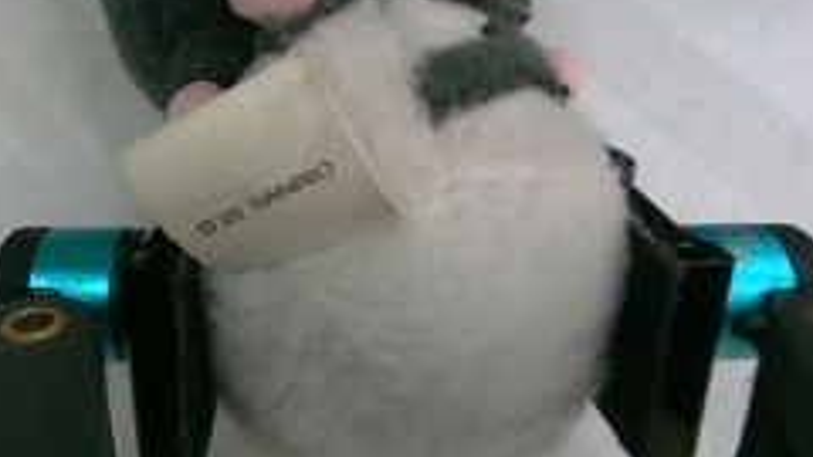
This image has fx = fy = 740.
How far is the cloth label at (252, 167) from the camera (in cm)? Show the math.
Actual span ≈ 1.7 cm
Edges: (215, 98), (300, 256)
Span in pixels = √((300 - 215)² + (256 - 98)²) = 179 px
Depth = focal length × actual span / span in pixels = 740 × 1.7 / 179 = 7.0 cm
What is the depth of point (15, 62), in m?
0.133
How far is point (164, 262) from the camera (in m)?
0.076
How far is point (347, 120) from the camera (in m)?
0.063
